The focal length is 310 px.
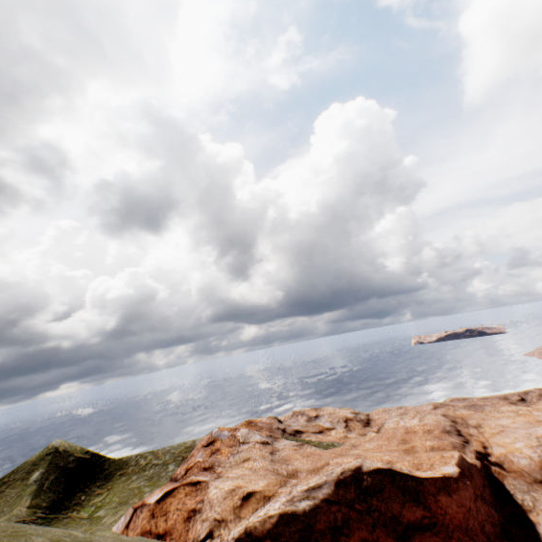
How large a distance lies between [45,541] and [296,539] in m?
10.0

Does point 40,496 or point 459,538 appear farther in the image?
point 40,496

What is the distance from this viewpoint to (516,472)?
2767 cm

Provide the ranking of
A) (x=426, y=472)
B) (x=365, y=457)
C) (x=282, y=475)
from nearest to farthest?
(x=426, y=472) < (x=282, y=475) < (x=365, y=457)

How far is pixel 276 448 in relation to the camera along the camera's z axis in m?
25.2

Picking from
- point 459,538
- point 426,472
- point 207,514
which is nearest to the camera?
point 207,514

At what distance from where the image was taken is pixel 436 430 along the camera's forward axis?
3280 cm

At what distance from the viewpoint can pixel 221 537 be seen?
44.6 ft

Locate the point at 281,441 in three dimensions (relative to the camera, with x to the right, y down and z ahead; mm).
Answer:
(907, 16512, 29281)

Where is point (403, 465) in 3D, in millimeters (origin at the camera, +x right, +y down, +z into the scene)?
(8913, 13357, 21180)

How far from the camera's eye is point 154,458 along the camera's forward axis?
28215mm

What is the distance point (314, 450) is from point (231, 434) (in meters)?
7.24

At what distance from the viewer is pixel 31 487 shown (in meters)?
23.2

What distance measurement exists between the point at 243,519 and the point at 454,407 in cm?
3825

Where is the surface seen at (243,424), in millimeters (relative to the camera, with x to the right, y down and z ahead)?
(-3006, 16179, 31706)

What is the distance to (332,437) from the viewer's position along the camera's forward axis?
35.6 m

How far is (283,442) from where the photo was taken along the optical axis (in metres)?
28.7

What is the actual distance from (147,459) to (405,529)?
22.6m

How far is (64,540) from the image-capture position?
438 inches

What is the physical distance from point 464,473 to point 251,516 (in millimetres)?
15237

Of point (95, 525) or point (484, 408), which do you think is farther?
point (484, 408)

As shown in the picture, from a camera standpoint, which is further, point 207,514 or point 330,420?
point 330,420

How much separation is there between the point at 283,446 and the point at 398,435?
44.9 ft
